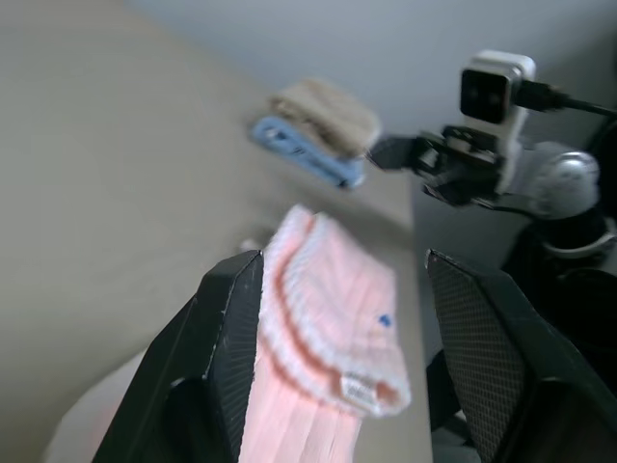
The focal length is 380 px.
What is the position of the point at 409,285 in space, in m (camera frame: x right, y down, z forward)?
(0.108, 0.055, 0.410)

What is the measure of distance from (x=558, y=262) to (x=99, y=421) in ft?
1.49

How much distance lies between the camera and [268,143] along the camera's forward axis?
53.8 cm

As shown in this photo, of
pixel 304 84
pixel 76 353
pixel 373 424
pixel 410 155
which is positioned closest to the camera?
pixel 76 353

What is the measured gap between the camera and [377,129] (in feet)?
1.84

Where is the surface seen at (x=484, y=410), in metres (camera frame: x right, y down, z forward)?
(0.033, 0.033, 0.071)

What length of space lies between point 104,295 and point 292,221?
0.495ft

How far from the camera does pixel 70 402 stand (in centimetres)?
16.3

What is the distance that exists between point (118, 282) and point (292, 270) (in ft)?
0.37

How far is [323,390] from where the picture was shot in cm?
22.0

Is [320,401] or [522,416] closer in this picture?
[522,416]

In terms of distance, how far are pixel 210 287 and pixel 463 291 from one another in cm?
5.3

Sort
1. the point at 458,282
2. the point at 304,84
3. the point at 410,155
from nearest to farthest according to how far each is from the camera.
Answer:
the point at 458,282 < the point at 410,155 < the point at 304,84

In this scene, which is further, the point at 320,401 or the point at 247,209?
the point at 247,209

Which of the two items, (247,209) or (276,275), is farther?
(247,209)

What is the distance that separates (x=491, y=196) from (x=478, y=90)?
3.37 inches

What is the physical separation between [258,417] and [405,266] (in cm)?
28.8

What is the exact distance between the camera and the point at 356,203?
538mm

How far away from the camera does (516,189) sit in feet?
1.22

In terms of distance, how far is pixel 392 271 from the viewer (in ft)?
1.36

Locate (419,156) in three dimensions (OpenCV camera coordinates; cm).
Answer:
(9.3, -6.5, 31.9)

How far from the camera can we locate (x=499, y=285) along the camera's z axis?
0.07m

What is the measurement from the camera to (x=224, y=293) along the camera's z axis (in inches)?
2.85
